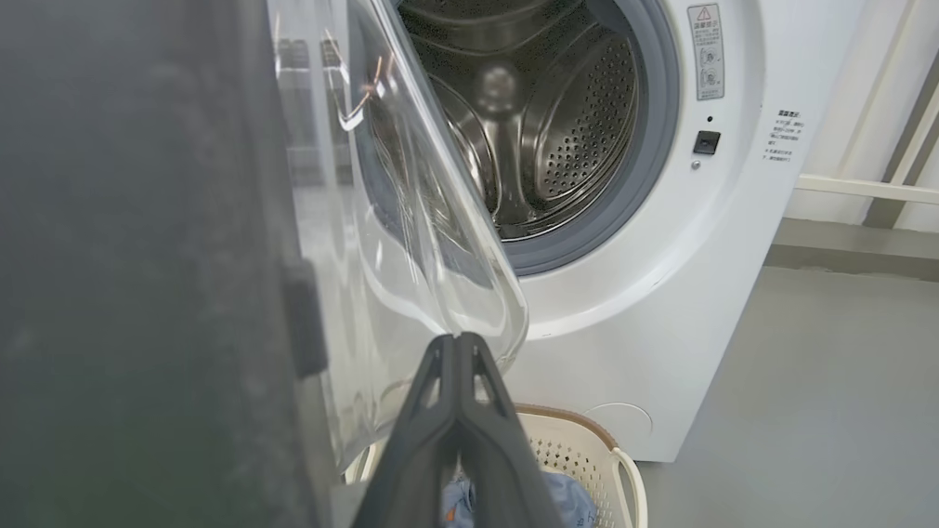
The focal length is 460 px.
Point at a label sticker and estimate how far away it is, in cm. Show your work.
Pixel: (704, 13)
Opposite edges: (702, 5), (714, 98)
Size in pixels = sqrt((714 - 702)^2 + (98 - 5)^2) = 94 px
Real size: about 7.9 cm
Depth = focal length * real size / size in pixels = 460 * 7.9 / 94 = 38.7 cm
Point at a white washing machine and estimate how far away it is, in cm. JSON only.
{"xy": [633, 58], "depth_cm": 40.3}
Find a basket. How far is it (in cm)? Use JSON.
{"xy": [576, 448], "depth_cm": 54.2}
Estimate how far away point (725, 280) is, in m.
0.482
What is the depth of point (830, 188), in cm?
126.4
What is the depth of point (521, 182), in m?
0.752
